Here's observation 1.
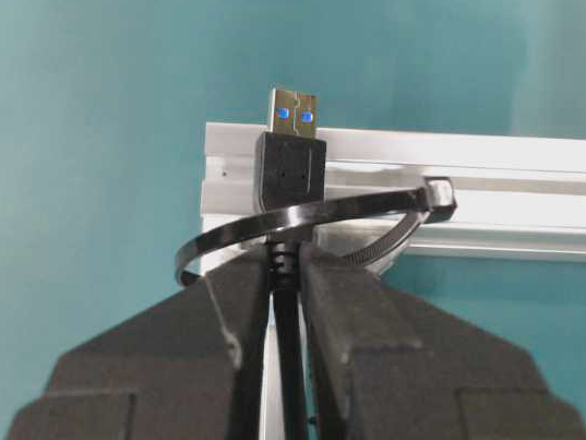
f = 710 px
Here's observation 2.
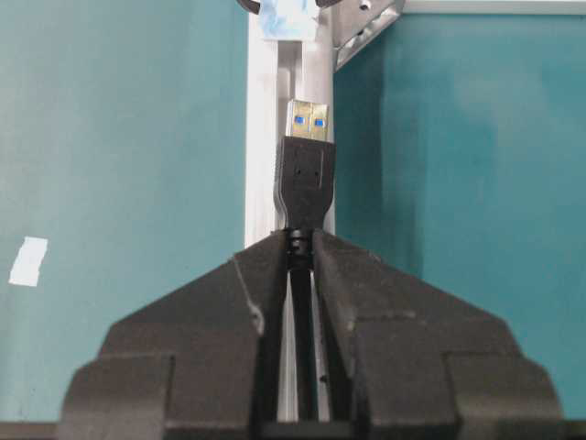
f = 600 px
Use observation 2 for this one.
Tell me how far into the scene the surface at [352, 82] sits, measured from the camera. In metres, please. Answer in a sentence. The distance from the camera to the surface at [352, 82] is 0.231 metres.
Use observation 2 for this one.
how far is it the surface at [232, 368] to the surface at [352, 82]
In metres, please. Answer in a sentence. A straight line from the surface at [232, 368] to the surface at [352, 82] would be 0.178 metres long.
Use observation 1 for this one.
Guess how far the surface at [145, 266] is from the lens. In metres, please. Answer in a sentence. The camera depth at the surface at [145, 266] is 0.213 metres.
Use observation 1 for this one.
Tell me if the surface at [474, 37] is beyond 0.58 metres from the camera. No.
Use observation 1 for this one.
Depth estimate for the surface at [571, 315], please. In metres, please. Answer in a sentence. The z-distance from the camera to the surface at [571, 315] is 0.218 metres.
